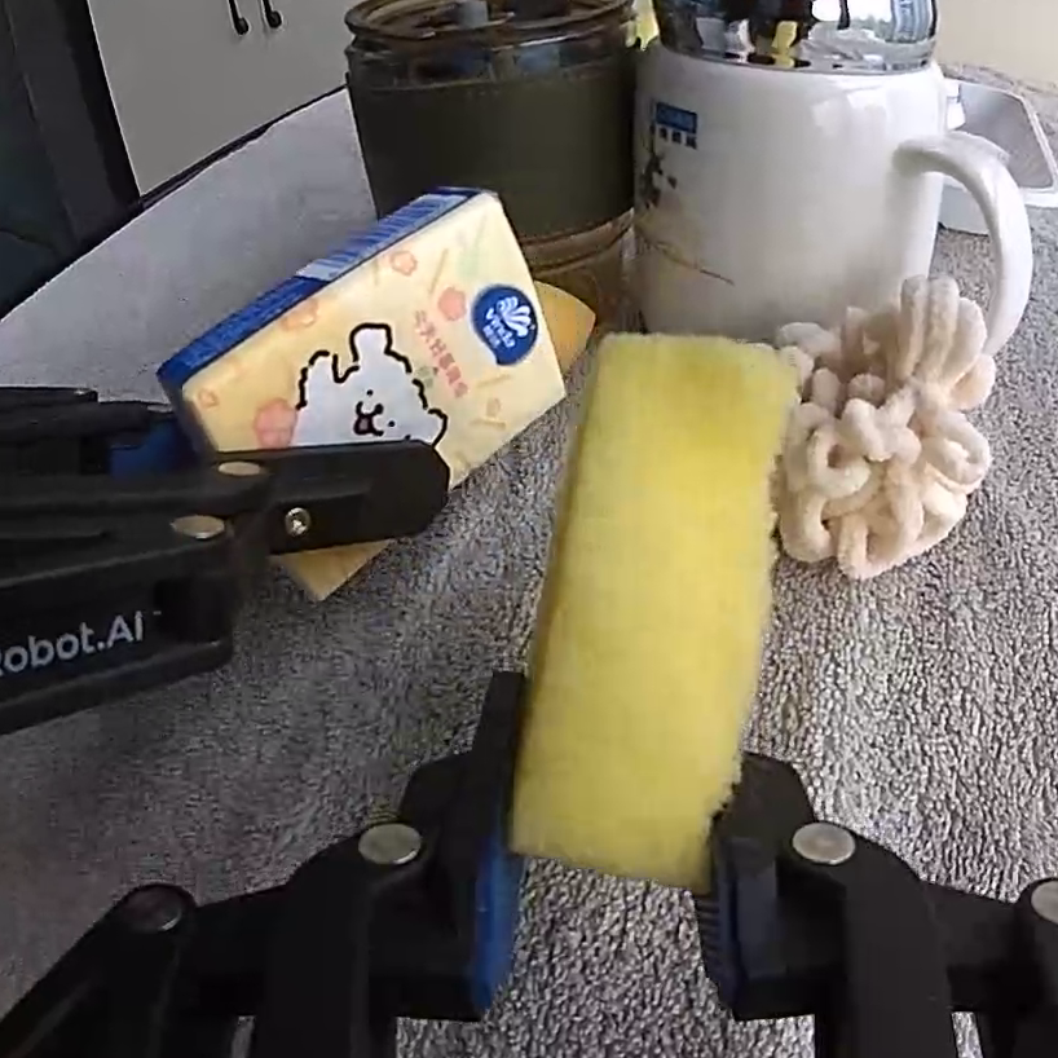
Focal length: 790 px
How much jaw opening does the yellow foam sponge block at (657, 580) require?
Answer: 0.025 m
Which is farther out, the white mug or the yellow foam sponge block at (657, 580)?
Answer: The white mug
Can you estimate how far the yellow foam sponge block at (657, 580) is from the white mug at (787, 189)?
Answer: 0.124 m
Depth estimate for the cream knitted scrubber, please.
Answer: 0.157 m
